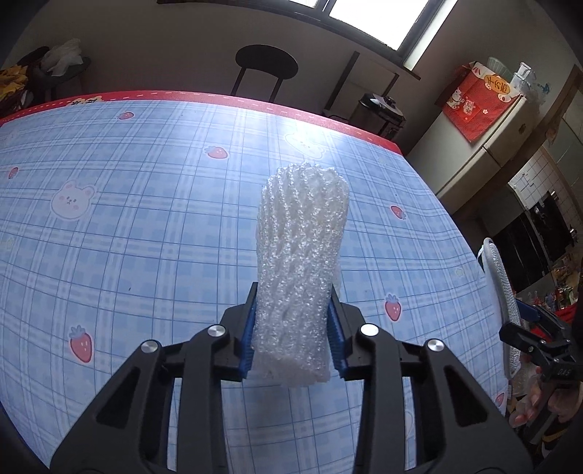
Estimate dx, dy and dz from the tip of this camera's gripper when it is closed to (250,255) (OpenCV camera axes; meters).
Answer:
(-0.036, -0.015, 0.065)

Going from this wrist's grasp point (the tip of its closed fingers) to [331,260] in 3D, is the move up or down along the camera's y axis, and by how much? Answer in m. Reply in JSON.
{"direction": "up", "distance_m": 0.023}

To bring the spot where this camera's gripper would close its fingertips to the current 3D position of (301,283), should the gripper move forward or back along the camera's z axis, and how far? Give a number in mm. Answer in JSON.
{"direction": "back", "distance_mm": 40}

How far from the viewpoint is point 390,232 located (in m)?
0.281

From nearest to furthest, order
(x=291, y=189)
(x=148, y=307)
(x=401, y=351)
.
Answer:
(x=401, y=351)
(x=291, y=189)
(x=148, y=307)

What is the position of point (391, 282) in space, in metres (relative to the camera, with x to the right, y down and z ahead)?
(0.113, 0.056, 0.234)

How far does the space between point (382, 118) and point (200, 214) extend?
3.493 feet

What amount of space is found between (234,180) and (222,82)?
3.375 feet

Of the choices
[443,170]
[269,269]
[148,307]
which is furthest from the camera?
[443,170]

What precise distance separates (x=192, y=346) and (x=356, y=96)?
4.920ft

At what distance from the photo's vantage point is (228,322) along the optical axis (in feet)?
0.267

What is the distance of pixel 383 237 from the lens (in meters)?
0.270

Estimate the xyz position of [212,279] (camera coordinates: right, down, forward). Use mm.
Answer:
(-64, 37, 172)

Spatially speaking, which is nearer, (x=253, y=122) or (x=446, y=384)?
(x=446, y=384)

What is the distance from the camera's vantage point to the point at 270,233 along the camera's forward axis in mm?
107

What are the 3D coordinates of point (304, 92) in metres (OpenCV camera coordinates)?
(0.073, -0.811, 1.110)

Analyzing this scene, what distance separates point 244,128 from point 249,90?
0.967 m

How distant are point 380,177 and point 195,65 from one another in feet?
3.413

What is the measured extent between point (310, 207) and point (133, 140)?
261 millimetres

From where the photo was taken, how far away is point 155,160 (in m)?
0.214

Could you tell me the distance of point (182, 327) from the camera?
0.143m

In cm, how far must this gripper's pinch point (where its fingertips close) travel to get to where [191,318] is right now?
8.3

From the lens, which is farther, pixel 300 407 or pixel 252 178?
pixel 252 178

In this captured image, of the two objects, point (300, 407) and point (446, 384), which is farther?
point (300, 407)

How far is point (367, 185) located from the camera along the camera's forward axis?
0.321 meters

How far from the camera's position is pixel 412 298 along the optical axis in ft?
0.759

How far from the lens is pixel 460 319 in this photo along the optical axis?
23.8 centimetres
